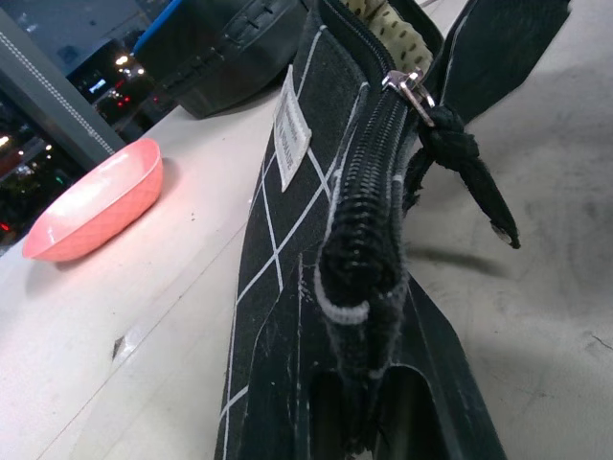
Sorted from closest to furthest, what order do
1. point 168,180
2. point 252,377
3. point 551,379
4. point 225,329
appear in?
point 252,377, point 551,379, point 225,329, point 168,180

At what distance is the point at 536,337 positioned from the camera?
104 mm

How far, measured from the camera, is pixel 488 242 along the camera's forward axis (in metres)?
0.134

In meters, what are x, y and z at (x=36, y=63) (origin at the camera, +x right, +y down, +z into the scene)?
(-0.458, -0.293, 0.637)

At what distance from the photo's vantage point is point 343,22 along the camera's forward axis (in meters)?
0.106

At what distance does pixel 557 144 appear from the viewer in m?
0.149

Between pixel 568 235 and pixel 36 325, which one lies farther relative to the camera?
pixel 36 325

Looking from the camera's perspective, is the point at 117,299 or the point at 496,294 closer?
the point at 496,294

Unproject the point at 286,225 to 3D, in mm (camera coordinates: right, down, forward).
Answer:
(-6, -3, 125)

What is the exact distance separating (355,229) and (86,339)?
245 mm

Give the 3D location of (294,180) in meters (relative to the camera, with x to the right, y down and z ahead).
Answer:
(-0.004, -0.018, 0.125)

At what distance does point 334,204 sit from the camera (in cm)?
6.1

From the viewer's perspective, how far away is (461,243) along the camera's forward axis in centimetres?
13.9

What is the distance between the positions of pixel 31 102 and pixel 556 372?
85.7 centimetres

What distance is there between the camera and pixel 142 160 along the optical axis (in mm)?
422

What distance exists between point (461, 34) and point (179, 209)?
26.8 centimetres

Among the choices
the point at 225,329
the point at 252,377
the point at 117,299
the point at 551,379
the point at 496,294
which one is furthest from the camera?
the point at 117,299

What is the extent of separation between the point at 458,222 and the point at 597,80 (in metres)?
0.093

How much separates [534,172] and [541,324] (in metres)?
0.067

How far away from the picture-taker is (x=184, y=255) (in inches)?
9.94

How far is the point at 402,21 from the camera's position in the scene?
12.9 cm

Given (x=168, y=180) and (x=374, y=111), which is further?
(x=168, y=180)
